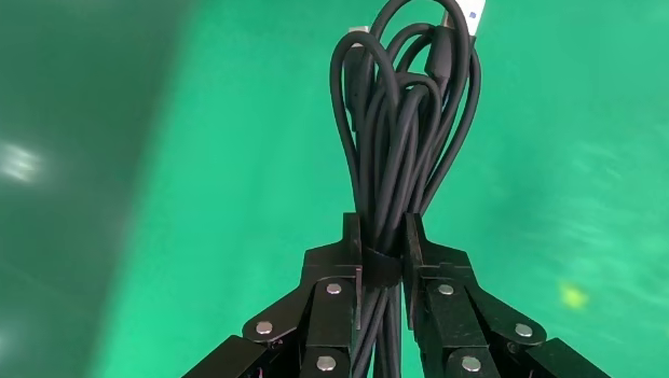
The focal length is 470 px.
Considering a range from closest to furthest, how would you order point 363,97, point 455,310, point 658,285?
point 455,310 < point 363,97 < point 658,285

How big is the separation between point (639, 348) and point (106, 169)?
0.421 metres

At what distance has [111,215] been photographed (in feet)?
1.344

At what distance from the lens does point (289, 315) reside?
112mm

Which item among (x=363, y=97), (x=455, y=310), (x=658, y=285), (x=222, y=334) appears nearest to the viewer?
(x=455, y=310)

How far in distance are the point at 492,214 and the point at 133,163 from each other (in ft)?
0.957

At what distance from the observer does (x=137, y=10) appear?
0.403 meters

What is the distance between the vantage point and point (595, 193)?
0.279m

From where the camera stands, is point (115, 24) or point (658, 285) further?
point (115, 24)

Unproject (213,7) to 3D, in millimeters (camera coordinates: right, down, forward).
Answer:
(-93, -140, 377)

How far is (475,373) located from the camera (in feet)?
0.288

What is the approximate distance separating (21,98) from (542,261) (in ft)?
1.524

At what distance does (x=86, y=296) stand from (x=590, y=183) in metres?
0.414

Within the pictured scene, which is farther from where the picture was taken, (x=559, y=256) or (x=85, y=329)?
(x=85, y=329)

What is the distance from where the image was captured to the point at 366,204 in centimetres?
16.3

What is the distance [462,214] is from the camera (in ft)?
1.007

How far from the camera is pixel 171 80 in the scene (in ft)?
1.279

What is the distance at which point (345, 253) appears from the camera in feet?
0.463

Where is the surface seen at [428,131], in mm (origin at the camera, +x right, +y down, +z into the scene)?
(32, -19, 157)

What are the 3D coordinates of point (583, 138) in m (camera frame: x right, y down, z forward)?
(0.153, -0.031, 0.283)

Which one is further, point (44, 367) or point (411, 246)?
point (44, 367)

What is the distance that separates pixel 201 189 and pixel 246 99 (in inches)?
3.12

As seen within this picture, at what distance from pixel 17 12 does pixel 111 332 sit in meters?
0.302
